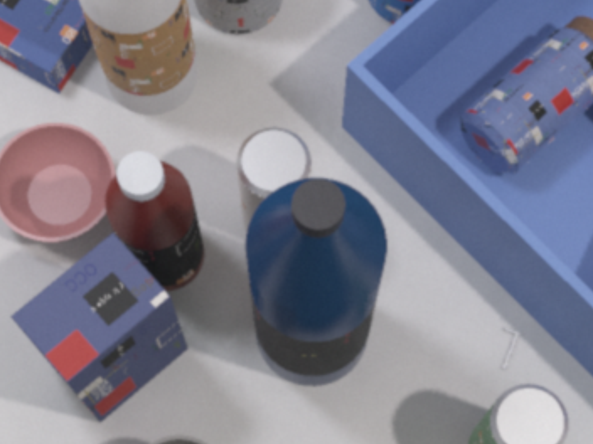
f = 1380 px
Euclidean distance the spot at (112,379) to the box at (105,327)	77 millimeters
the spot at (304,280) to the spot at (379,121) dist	254 millimeters
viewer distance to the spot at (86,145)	1100 millimeters
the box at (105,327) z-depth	913 millimeters
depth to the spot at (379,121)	1045 millimeters
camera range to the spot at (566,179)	1112 millimeters
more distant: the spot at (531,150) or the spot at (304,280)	the spot at (531,150)
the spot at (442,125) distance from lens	1126 millimeters
